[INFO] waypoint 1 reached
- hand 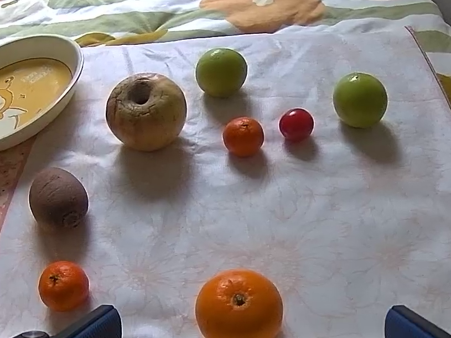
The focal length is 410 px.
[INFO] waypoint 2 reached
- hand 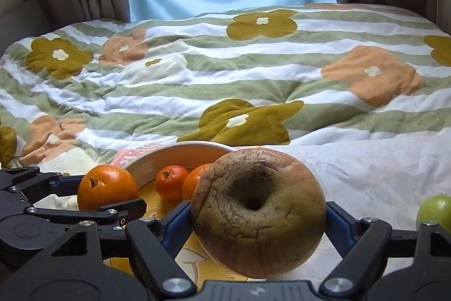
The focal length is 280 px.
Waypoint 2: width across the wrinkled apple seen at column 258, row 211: 6.1 cm
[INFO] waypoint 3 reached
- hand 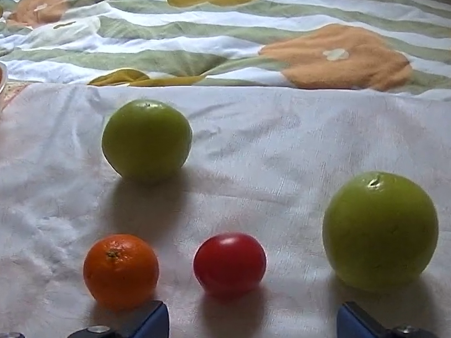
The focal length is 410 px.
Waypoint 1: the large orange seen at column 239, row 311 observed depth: 25.2 cm
